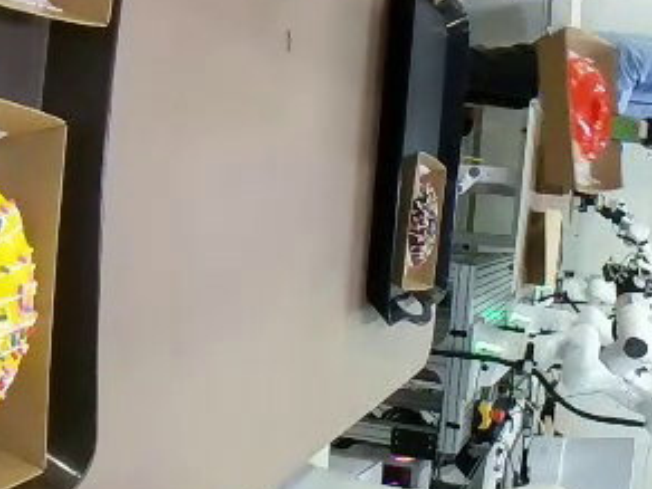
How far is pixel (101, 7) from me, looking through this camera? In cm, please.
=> 33.3 centimetres.
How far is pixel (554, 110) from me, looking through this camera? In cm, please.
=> 69.4 centimetres.
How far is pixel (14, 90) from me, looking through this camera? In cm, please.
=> 33.4 centimetres.
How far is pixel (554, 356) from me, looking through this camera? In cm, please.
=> 324.2 centimetres.
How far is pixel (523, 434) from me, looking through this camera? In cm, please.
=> 309.5 centimetres.
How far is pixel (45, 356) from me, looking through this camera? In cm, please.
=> 31.5 centimetres.
